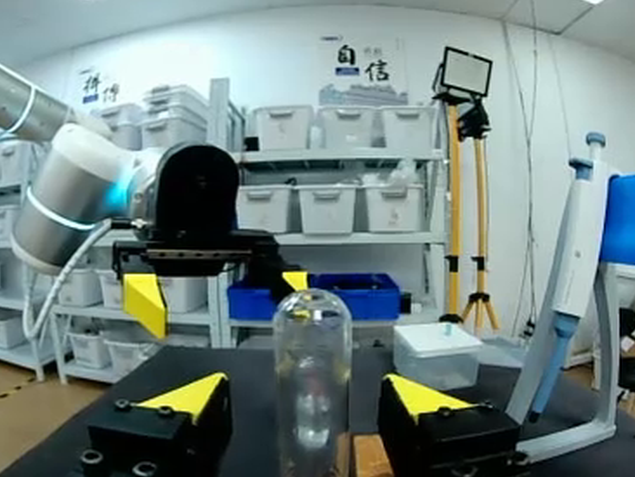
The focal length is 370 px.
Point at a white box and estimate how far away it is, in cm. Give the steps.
Pixel: (328, 202)
Edges: (301, 209), (354, 209)
Apparent size = 354 - 301 = 53 px
Physical size ≈ 25.2 cm
Distance = focal length · physical size / apparent size = 370 · 25.2 / 53 = 175.9 cm
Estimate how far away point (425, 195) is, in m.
2.149
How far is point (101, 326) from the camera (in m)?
2.214
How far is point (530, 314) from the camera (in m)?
2.237
